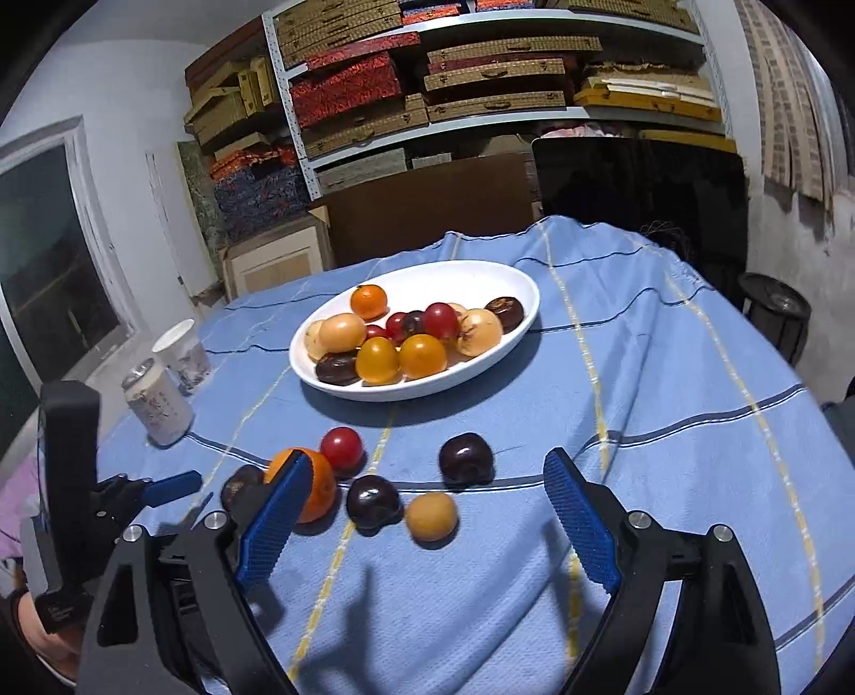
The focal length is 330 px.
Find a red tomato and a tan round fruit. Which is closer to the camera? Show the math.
Red tomato: pixel (342, 449), depth ≈ 20.5 cm
Tan round fruit: pixel (432, 515), depth ≈ 15.5 cm
Comparison: 15.5 < 20.5
Answer: tan round fruit
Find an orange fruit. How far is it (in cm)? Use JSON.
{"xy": [321, 495], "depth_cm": 17.6}
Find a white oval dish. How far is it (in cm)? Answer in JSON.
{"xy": [470, 283], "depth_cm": 39.3}
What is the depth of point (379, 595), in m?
0.142
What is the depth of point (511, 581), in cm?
11.8
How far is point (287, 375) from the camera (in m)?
0.343
